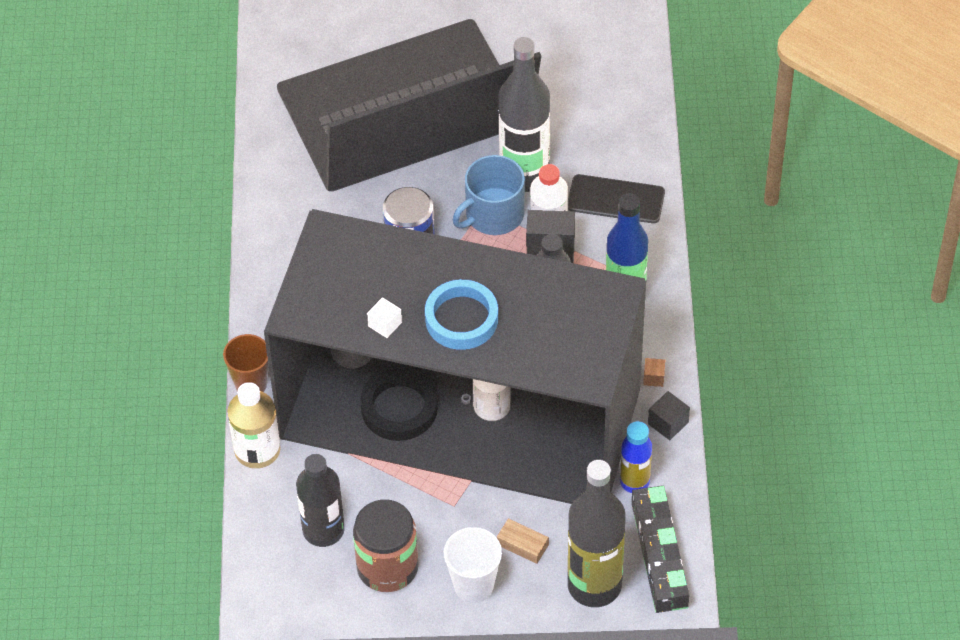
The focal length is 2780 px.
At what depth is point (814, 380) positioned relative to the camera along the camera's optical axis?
5.152m

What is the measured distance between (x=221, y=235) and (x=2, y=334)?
46.0 centimetres

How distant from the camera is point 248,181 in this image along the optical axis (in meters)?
4.262

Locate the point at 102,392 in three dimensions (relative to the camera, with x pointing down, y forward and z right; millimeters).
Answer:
(134, 5162, -700)

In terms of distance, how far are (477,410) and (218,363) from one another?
1.291 meters

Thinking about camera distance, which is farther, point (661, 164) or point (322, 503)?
point (661, 164)

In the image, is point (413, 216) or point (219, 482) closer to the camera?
point (413, 216)

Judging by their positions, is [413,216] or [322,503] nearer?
[322,503]

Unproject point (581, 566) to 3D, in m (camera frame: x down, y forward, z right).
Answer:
(0.332, 3.751, 0.137)

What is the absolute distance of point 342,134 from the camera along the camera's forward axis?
408.7 centimetres

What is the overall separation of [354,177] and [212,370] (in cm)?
104.8

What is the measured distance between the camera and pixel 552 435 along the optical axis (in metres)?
3.986

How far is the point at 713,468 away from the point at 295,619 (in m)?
1.400

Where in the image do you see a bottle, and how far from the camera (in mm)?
(320, 502), 3795 mm

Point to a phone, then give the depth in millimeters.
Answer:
[608, 193], 4227 millimeters

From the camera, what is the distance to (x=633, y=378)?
3.912m

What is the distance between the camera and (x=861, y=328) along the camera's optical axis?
17.112ft

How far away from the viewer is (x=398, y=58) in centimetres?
438.0

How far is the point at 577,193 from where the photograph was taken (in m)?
4.228
